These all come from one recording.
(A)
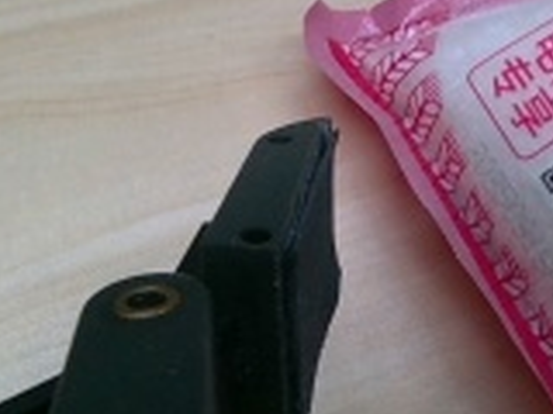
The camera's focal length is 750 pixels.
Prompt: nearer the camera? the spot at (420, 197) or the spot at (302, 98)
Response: spot at (420, 197)

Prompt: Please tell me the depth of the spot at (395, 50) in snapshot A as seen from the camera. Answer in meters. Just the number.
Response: 0.161

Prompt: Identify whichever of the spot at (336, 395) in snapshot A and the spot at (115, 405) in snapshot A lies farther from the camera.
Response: spot at (336, 395) in snapshot A

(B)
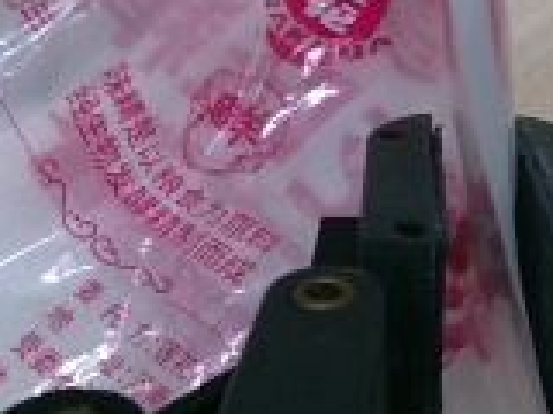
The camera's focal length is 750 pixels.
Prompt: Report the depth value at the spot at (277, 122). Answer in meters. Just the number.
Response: 0.129

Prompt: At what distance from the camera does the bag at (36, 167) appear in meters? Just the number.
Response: 0.141

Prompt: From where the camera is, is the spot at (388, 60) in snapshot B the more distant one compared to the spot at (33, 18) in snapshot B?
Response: no

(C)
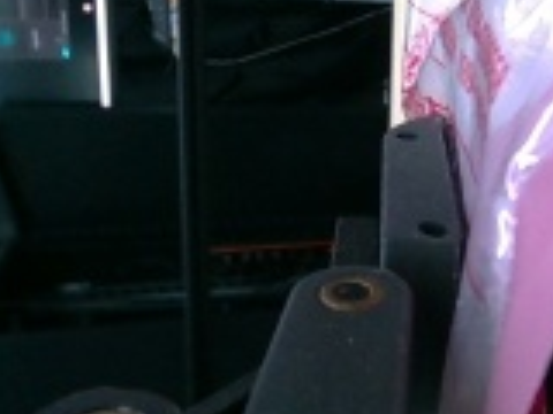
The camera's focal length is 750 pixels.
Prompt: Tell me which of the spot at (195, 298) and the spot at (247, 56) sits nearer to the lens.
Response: spot at (195, 298)

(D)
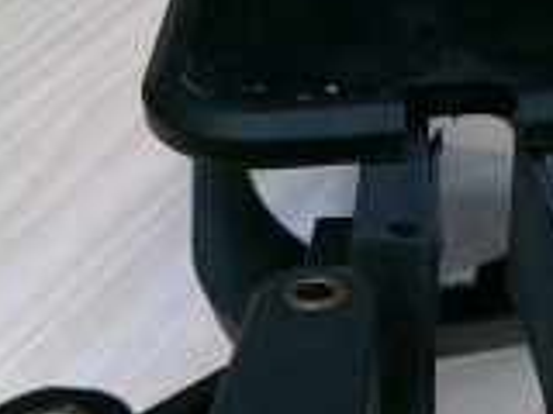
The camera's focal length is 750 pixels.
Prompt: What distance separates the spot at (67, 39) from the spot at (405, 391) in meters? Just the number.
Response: 0.215

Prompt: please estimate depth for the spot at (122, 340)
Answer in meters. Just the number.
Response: 0.203

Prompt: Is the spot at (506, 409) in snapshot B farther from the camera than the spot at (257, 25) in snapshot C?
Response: no

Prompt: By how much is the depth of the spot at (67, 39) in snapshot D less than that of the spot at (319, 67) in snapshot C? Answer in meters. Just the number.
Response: 1.643

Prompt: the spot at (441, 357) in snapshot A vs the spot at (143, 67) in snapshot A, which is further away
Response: spot at (143, 67) in snapshot A

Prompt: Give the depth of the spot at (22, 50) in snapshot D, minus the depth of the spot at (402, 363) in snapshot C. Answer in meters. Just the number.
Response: 0.196

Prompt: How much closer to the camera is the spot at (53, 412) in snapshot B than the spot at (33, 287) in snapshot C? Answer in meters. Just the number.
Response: 2.145

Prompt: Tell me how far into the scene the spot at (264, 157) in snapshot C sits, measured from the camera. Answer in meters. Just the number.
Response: 1.884

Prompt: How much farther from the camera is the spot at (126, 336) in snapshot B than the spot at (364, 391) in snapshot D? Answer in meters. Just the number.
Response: 0.066

